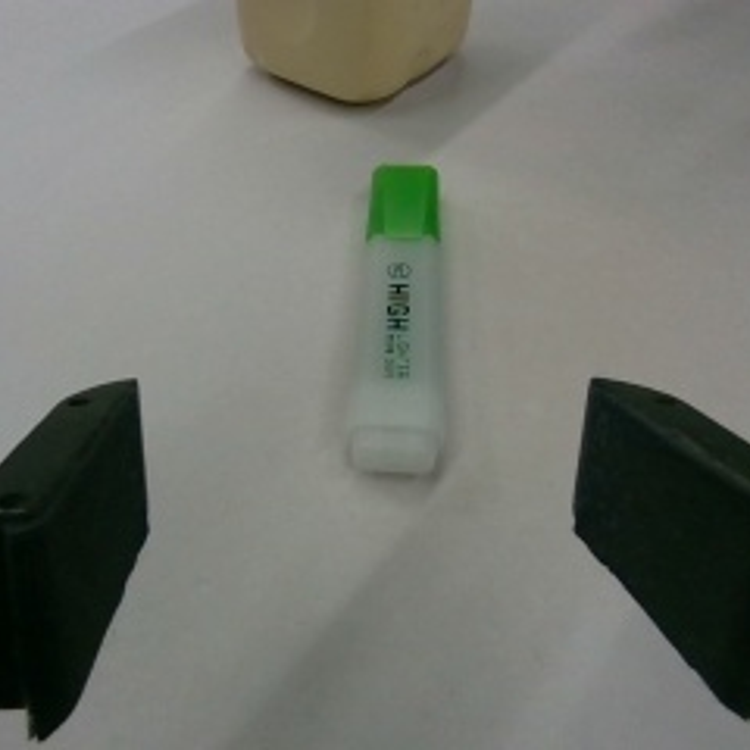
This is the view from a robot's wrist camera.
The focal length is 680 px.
Question: Jaw opening for the green highlighter?
Answer: 0.9 in

Question: Distance of the green highlighter from the lens?
Answer: 8.0 in

